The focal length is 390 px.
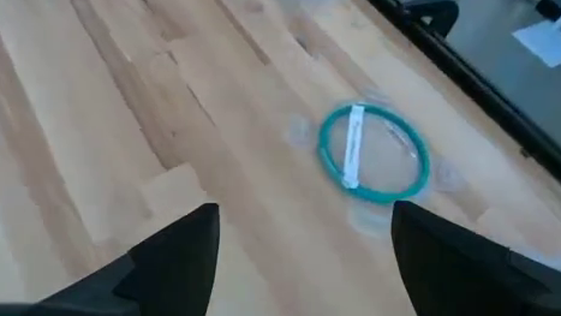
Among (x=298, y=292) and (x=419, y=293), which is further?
(x=298, y=292)

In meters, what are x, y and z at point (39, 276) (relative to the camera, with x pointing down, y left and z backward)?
(0.074, 0.151, -0.240)

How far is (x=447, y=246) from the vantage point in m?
0.080

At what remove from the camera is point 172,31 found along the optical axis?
38.5 centimetres

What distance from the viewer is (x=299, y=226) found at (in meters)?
0.300

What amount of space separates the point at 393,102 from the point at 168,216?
9.66 inches

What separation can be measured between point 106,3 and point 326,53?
231 mm

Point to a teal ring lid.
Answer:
[372, 153]

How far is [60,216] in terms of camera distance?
26.3 cm

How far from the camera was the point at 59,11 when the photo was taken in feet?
1.210

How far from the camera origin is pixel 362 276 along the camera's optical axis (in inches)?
11.37

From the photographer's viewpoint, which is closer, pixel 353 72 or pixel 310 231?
pixel 310 231

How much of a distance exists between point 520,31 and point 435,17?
2.105m

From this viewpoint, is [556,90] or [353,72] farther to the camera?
[556,90]

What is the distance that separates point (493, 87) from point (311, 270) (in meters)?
0.299

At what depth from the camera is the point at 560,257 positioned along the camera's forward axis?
0.339m

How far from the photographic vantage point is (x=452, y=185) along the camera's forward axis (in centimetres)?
35.6

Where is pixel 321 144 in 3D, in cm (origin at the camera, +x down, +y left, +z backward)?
(-1.2, -3.5, -34.3)
